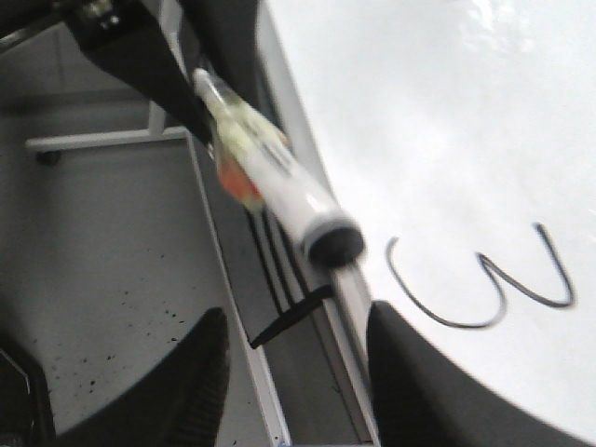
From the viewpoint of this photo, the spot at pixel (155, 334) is 107.5 cm away.
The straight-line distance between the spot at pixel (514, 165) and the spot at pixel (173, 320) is 98.6 cm.
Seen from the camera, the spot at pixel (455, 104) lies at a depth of 28.4 cm.
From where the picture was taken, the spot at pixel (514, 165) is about 26.2 cm away.
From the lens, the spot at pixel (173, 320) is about 110.2 cm away.
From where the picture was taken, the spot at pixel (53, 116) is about 120.0 cm away.
